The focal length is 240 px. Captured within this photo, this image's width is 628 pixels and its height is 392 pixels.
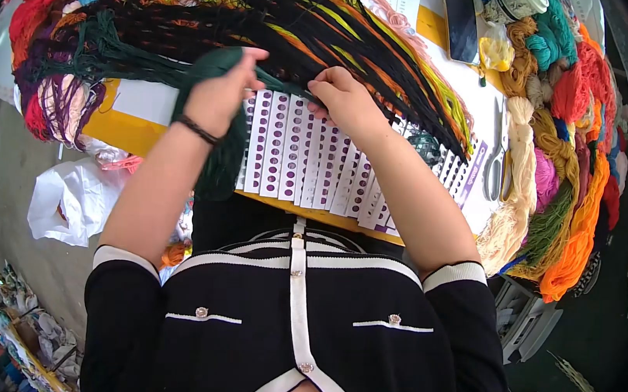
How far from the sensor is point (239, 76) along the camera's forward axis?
26.1cm

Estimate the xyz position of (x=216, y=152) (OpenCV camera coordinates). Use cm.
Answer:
(-14.0, -6.3, 32.2)

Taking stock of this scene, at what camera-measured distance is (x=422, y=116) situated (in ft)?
1.150

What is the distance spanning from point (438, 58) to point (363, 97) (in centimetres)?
23.4

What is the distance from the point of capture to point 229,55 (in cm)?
24.6

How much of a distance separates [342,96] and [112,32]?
453mm

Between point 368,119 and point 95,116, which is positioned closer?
point 368,119

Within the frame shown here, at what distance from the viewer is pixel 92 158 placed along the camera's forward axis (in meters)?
0.661

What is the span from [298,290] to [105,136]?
1.470ft

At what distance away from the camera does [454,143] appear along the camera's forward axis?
1.197ft

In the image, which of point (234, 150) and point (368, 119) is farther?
point (234, 150)

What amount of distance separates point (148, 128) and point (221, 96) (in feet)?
0.637

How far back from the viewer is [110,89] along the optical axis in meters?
0.304

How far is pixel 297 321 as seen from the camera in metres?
0.206

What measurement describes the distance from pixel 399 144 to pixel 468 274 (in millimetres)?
183

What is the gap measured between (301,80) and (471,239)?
32.7 cm

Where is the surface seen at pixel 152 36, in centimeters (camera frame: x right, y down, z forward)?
(-28.9, -29.1, 29.1)

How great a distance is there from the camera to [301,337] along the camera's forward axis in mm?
194

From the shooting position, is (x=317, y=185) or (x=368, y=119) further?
(x=317, y=185)

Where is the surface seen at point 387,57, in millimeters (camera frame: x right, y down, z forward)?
(118, -212, 317)

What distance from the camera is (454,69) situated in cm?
36.0
